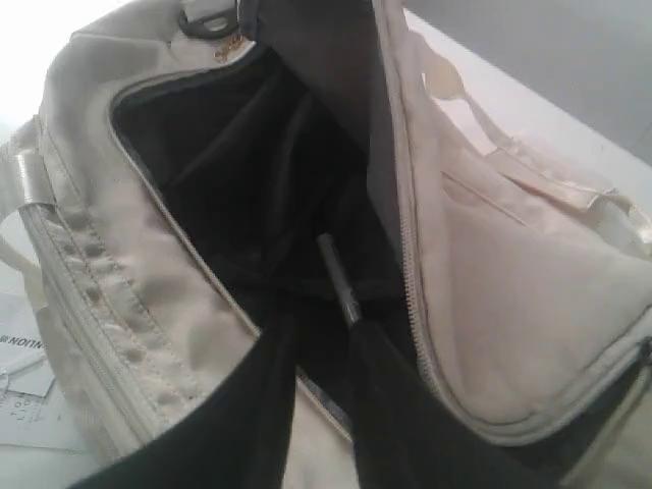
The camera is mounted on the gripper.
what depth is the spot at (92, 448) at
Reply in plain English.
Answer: It's roughly 30.8 centimeters from the lens.
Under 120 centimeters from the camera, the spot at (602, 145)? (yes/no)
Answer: yes
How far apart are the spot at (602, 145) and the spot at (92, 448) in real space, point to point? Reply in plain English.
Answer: approx 54.7 centimeters
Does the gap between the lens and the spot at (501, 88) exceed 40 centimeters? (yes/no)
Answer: yes
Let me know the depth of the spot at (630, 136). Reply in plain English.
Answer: The spot at (630, 136) sits about 58.8 centimeters away.
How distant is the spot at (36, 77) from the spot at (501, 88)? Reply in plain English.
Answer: I'd say 50.8 centimeters.
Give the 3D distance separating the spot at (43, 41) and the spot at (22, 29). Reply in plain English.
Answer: approx 3.6 centimeters
